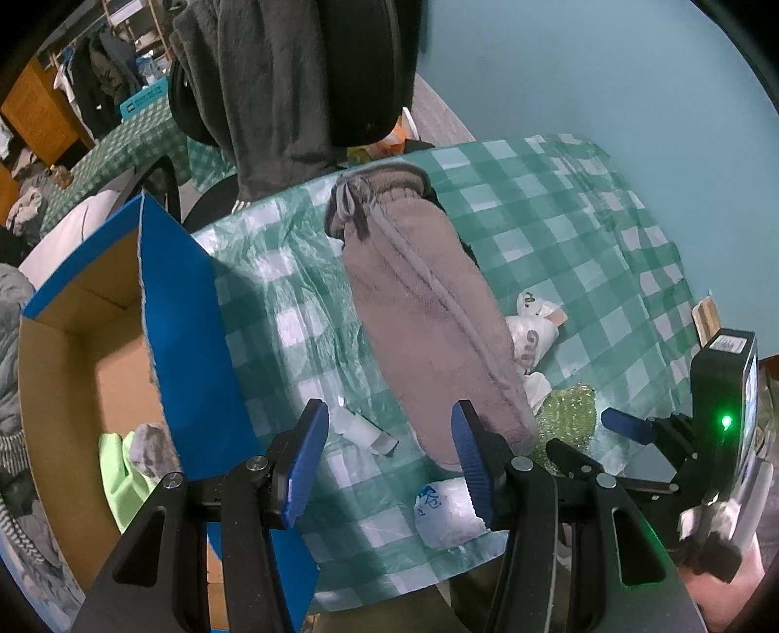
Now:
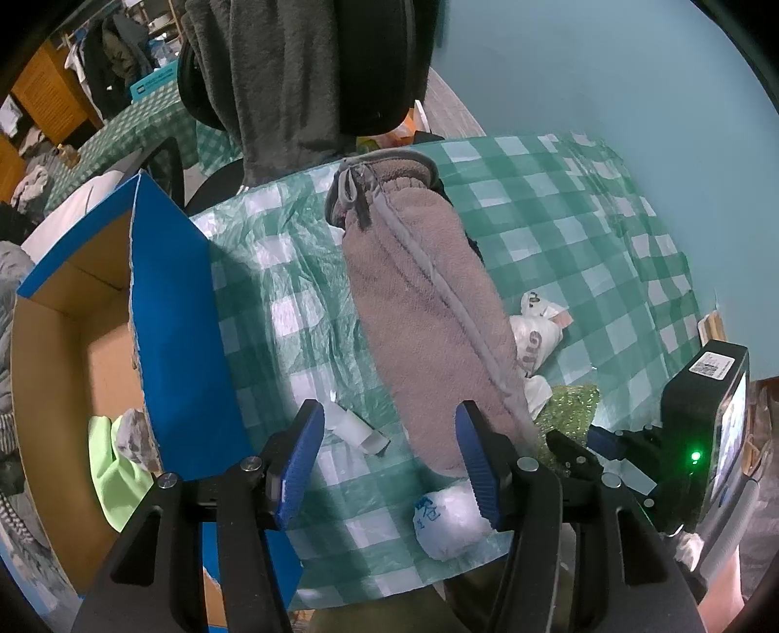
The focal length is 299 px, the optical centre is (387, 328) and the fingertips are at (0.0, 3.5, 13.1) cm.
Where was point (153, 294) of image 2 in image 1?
[164, 311]
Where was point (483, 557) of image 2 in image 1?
[495, 550]
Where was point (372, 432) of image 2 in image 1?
[381, 433]
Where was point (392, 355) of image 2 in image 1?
[396, 359]
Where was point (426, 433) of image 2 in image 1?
[432, 431]
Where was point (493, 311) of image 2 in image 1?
[490, 313]
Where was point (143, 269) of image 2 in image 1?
[153, 287]
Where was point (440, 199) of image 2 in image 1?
[434, 208]
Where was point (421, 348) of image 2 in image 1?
[423, 350]
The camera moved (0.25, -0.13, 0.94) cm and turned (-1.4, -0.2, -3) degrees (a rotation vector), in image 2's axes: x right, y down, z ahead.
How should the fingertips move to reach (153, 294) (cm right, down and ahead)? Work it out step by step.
In image 1: (164, 311)
Lens distortion: too large to triangulate
Estimated depth ≈ 12.8 cm
Right of the camera ≈ -13.1 cm
Down from the camera ≈ -1.9 cm
Offset = (right, down, depth) - fingertips = (-13.1, -1.9, 12.8) - (0.0, 3.5, 13.1) = (-13.1, -5.4, -0.3) cm
Would closing now pinch that exact spot? no
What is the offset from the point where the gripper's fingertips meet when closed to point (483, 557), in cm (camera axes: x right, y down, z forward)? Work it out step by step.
In image 1: (495, 550)
Lens distortion: large, but it mostly cancels out here
With the camera's turn undone = (495, 550) rotated by (1.4, 0.2, 3) degrees = (483, 544)
Parallax in y = 544 - 557 = -13 px
Pixels from centre = 544 - 328 = 216 px
Depth = (focal length * move down - pixels from centre * move ahead) / parallax = (299 * (-0.13) - 216 * 0.94) / (-13) = (-38.87 - 203.04) / (-13) = -241.91 / (-13) = 18.6 cm
Right of the camera ≈ 8.0 cm
Down from the camera ≈ 19.1 cm
Offset = (right, down, depth) - fingertips = (8.0, 19.1, 18.6) - (0.0, 3.5, 13.1) = (8.0, 15.6, 5.5) cm
Would closing now pinch that exact spot? no
